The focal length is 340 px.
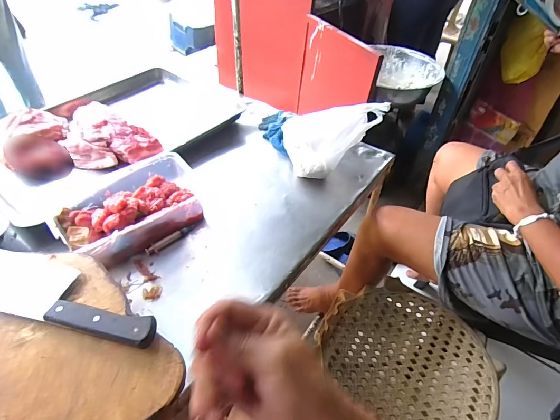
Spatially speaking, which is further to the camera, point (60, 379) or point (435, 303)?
point (435, 303)

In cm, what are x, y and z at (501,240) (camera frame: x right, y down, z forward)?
(45.3, 6.3, 67.1)

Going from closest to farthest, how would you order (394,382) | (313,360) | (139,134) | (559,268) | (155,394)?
(313,360) → (155,394) → (559,268) → (394,382) → (139,134)

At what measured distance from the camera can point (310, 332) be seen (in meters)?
1.052

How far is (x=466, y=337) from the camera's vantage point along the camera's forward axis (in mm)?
775

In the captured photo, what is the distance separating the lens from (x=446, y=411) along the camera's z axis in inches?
26.53

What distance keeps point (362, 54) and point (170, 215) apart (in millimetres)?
966

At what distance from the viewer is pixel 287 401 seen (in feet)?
0.765

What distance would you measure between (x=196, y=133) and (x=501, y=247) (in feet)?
2.421

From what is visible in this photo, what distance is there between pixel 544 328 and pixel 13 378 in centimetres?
83.4

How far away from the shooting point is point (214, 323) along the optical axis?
0.790 feet

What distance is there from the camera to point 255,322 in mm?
257

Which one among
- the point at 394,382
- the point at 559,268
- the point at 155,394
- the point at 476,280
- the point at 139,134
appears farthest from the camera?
the point at 139,134

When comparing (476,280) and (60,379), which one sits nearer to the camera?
(60,379)

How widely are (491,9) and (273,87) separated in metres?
0.978

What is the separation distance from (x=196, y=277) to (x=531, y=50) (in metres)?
1.465

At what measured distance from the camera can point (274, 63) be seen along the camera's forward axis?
1.757 meters

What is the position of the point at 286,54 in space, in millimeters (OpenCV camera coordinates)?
(34, -792, 1735)

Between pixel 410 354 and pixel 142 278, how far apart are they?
1.995 ft

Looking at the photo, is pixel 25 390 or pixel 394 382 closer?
pixel 25 390

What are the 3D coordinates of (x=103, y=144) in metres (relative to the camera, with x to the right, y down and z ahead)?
(-0.400, -0.149, 0.803)

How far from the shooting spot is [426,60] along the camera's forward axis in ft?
4.883

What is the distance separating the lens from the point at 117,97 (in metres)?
1.007
